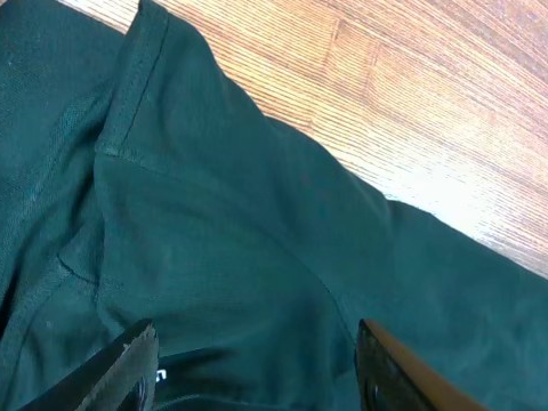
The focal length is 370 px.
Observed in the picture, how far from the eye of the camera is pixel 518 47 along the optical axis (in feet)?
1.103

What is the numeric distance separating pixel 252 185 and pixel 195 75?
0.229ft

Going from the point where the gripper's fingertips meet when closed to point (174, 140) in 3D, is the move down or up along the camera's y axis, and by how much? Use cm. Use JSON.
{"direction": "up", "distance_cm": 6.9}

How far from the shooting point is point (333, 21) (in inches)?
9.94

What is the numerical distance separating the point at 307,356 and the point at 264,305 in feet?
0.158

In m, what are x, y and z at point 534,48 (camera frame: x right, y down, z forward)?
(0.239, -0.144, 0.346)

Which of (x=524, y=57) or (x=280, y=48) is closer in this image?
(x=280, y=48)

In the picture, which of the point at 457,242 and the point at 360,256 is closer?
the point at 360,256

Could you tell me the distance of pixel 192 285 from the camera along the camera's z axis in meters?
0.205

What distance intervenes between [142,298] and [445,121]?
0.260 metres

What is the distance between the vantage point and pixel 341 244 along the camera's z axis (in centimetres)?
25.1

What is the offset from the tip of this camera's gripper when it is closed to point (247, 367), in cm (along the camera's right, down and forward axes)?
(-1.2, 6.4, 12.9)

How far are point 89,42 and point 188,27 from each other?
0.176 ft

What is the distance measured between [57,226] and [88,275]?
29 mm

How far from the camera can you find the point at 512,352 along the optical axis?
12.86 inches

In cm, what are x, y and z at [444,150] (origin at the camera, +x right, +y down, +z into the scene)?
(13.6, -4.4, 30.0)

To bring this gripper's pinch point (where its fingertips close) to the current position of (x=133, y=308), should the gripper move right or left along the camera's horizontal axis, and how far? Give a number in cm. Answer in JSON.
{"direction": "left", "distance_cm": 7.1}

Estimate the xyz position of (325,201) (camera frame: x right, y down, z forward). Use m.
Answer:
(0.034, -0.003, 0.244)

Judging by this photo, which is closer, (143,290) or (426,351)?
(143,290)

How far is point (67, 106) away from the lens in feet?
0.591

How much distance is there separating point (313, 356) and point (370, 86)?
0.624 feet

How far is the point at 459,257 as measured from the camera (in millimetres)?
300

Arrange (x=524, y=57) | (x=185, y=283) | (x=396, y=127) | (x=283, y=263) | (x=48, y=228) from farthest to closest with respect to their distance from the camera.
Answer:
(x=524, y=57)
(x=396, y=127)
(x=283, y=263)
(x=185, y=283)
(x=48, y=228)

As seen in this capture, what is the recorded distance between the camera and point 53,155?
17.8cm

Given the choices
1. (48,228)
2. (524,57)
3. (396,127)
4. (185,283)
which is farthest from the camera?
(524,57)

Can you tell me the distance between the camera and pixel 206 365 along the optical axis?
21.3 centimetres

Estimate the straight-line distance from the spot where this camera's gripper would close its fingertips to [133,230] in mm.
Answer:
122
